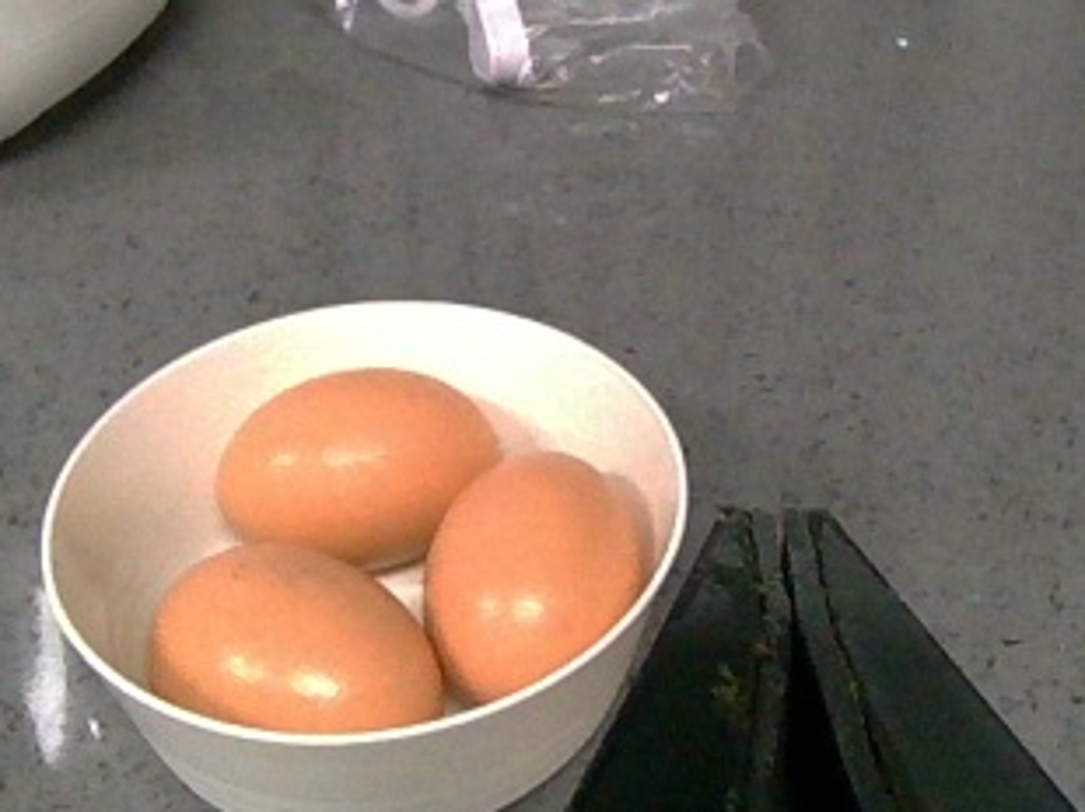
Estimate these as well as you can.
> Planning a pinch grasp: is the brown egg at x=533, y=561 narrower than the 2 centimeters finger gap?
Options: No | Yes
No
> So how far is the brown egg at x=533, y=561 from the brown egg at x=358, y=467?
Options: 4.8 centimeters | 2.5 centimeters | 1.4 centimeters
4.8 centimeters
